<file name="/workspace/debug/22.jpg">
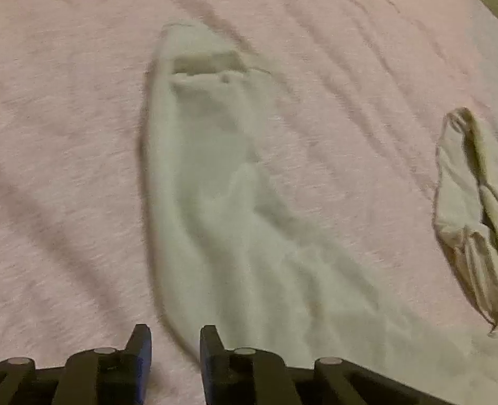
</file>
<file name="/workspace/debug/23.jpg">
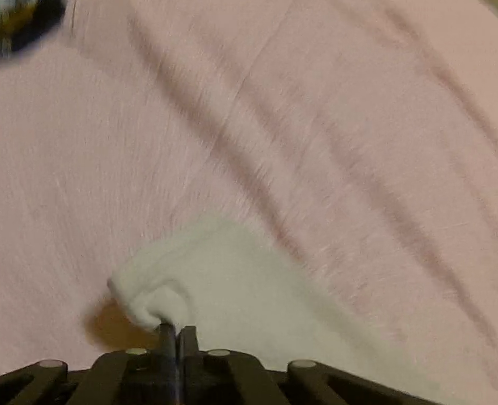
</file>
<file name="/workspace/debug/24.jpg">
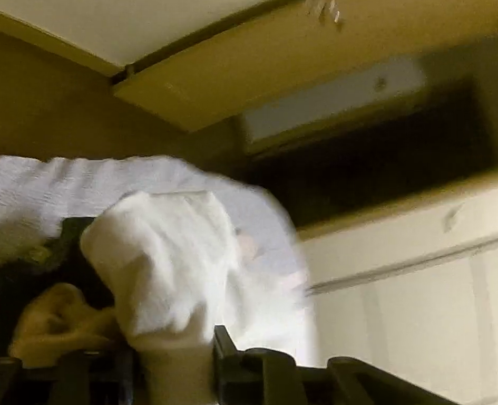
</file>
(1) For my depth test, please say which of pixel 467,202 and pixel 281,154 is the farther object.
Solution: pixel 281,154
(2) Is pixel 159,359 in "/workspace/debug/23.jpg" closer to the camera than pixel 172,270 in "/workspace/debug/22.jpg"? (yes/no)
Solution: yes
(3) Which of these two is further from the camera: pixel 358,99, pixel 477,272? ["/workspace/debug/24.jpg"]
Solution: pixel 358,99
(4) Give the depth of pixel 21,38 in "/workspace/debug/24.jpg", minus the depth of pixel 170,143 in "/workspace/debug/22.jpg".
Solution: 94.7 centimetres
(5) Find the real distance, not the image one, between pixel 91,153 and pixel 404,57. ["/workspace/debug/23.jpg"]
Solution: about 35.9 centimetres
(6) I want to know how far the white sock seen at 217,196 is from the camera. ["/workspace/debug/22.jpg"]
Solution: about 25.2 centimetres
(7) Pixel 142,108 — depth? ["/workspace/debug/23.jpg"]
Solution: about 26.4 centimetres
